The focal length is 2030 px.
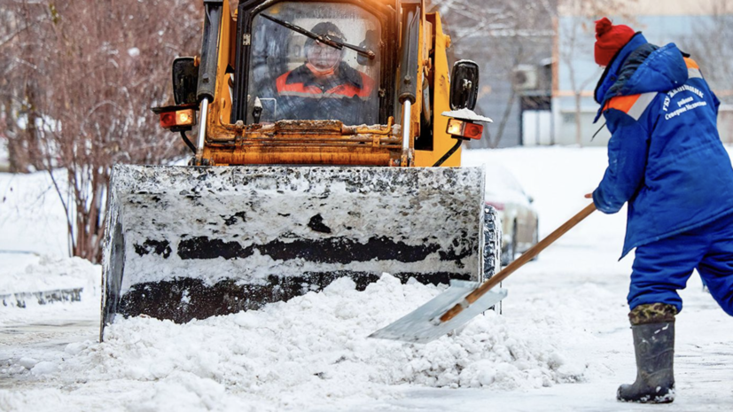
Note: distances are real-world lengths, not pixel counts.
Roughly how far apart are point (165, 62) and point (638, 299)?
47.6ft

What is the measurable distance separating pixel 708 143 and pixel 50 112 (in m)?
14.0

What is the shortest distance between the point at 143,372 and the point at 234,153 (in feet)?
12.7

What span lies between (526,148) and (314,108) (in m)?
55.3

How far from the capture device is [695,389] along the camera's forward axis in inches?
350

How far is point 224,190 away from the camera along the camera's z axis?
10.9 meters

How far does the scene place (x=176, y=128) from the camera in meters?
13.6

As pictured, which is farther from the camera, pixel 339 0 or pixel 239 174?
pixel 339 0

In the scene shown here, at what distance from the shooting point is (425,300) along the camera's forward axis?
419 inches

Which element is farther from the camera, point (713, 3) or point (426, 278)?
point (713, 3)

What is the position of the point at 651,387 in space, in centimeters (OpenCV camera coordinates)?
(115, 73, 814)

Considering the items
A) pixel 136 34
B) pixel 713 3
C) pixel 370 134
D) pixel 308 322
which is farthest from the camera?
pixel 713 3

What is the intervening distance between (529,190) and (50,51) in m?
32.8

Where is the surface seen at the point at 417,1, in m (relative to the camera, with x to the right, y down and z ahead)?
(0.34, -1.36, 13.52)

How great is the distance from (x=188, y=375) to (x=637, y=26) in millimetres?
50699

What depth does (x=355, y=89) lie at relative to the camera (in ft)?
44.3

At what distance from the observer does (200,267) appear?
11.5m

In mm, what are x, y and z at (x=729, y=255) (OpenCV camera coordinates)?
(1451, 198, 8102)

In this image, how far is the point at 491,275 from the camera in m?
11.2

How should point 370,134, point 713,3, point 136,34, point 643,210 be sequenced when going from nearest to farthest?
point 643,210
point 370,134
point 136,34
point 713,3

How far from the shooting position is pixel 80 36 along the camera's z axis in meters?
21.2

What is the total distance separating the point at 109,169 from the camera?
21.6 m

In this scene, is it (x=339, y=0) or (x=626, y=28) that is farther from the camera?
(x=339, y=0)
